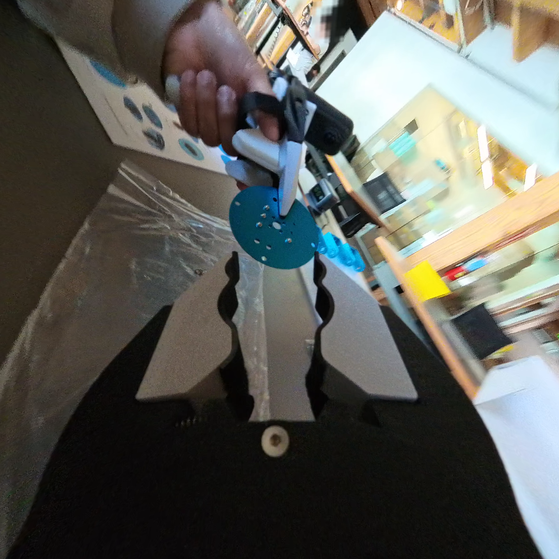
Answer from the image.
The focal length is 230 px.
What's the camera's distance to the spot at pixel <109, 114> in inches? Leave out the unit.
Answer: 10.3
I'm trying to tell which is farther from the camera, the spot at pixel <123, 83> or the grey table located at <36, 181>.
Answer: spot at pixel <123, 83>
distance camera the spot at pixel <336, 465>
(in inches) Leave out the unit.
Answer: 1.8
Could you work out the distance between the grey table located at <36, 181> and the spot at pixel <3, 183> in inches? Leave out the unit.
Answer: 0.7
